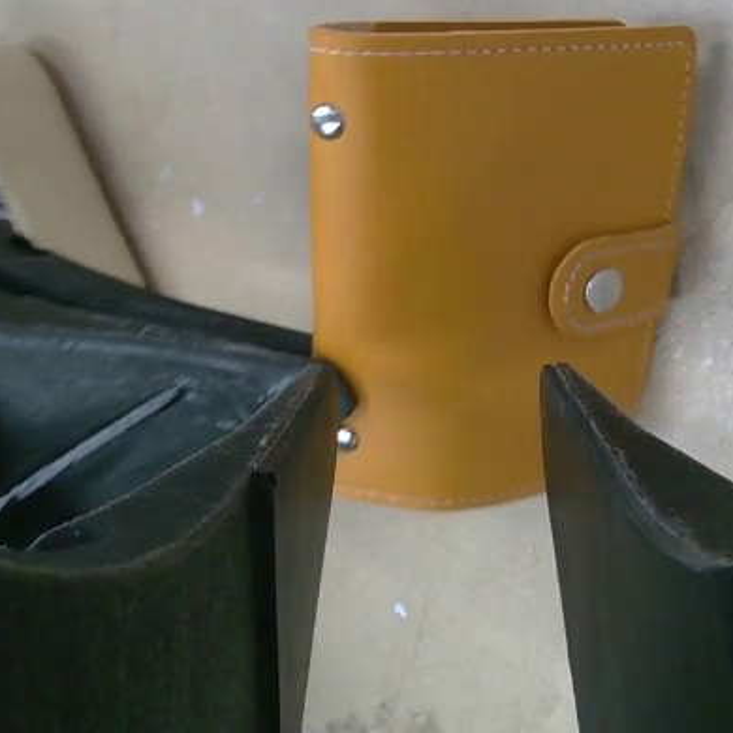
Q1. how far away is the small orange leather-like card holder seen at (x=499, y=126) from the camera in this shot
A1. Around 15.0 centimeters.

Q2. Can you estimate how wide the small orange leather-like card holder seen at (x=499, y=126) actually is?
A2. Around 7.6 centimeters.

